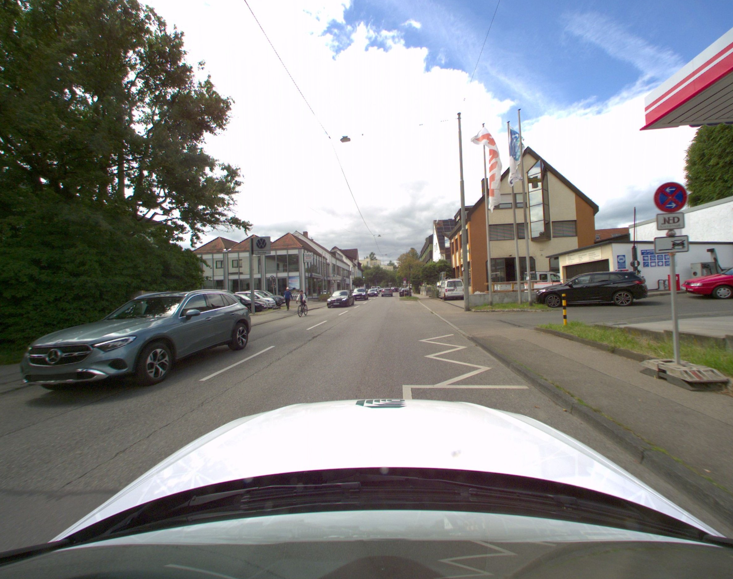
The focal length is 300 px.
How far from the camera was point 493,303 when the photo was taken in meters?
16.3

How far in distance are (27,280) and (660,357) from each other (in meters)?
13.3

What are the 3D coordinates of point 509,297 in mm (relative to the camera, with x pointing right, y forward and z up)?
(8111, 16706, -419)

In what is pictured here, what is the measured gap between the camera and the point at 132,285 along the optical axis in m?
10.4

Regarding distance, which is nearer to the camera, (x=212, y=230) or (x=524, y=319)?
(x=524, y=319)

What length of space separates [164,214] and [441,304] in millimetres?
18437

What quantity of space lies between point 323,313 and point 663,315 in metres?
16.3

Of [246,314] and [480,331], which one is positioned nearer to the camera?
[246,314]

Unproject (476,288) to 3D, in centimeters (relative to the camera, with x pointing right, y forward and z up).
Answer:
(1011, 2702, 13)

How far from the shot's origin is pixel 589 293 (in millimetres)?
13275

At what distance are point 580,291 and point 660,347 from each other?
9.98 meters

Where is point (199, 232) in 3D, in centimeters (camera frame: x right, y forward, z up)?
(-752, 1379, 256)

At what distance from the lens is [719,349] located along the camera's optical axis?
427cm

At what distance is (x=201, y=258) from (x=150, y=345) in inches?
377

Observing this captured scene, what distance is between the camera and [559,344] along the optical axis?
6.52 meters

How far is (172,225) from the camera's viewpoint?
13550 millimetres

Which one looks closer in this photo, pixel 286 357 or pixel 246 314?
pixel 286 357

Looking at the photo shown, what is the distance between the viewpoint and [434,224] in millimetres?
49406

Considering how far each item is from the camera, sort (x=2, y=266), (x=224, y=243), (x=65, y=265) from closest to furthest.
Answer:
(x=2, y=266) → (x=65, y=265) → (x=224, y=243)

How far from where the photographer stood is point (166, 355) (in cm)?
560

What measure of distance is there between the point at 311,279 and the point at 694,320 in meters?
37.4

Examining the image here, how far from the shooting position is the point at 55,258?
369 inches

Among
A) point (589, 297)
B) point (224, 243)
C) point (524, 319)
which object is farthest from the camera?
point (224, 243)
